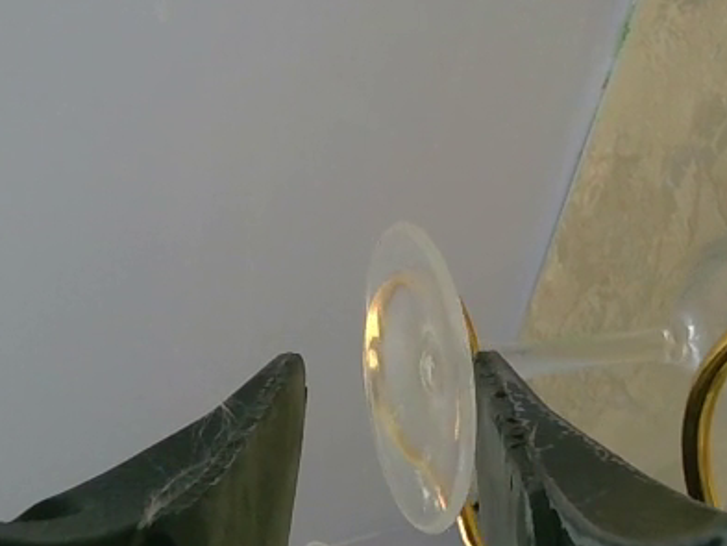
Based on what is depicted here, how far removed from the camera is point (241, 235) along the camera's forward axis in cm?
47.0

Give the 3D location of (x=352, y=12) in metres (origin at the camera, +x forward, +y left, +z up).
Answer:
(0.414, 0.006, 0.151)

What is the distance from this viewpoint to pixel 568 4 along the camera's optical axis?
0.468 m

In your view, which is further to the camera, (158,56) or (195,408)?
(195,408)

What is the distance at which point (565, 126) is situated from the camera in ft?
1.729

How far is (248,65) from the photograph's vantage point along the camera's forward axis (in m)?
0.409

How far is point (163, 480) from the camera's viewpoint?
0.282 ft

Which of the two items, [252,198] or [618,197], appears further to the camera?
[618,197]

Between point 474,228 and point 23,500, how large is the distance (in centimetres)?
37.2

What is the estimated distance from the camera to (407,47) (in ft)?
1.447

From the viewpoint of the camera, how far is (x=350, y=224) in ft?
1.640

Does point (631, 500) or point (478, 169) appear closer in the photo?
point (631, 500)

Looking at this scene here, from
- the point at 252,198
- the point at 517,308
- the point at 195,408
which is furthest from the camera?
the point at 517,308

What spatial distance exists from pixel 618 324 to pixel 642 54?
0.192 meters

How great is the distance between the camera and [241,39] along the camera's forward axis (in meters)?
0.399

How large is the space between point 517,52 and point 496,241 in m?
0.154

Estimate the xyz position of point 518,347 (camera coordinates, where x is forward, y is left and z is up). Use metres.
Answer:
(0.607, -0.133, -0.063)

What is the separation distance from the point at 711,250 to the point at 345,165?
24.0 cm

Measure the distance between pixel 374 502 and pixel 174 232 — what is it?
0.368 meters

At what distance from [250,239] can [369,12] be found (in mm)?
162

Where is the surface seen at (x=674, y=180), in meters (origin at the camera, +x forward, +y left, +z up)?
(0.456, -0.205, 0.061)

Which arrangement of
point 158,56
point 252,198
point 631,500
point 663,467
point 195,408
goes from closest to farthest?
point 631,500, point 158,56, point 252,198, point 663,467, point 195,408

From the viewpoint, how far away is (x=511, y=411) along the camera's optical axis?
106mm
